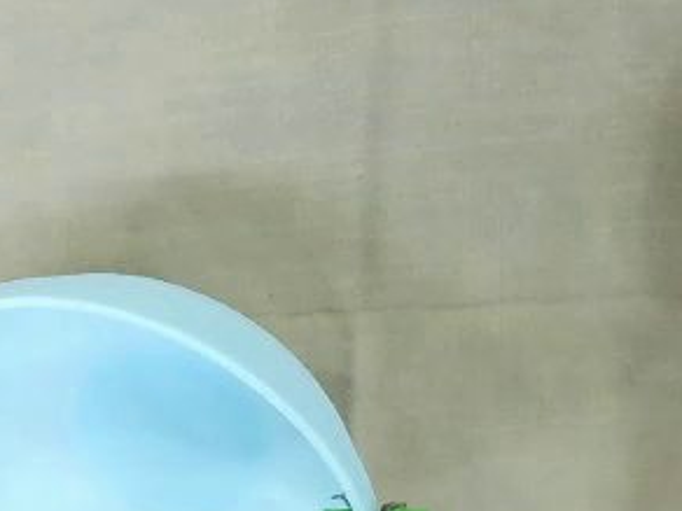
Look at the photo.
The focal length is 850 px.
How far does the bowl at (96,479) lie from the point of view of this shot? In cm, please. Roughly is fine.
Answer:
18
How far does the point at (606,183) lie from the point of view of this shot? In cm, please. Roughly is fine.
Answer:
19
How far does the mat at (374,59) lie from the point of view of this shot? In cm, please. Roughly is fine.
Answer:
18
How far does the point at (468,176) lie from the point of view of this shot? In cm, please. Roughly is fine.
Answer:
19
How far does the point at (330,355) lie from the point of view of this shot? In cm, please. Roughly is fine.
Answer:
20
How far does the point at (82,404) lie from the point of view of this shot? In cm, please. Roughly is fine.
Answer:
17
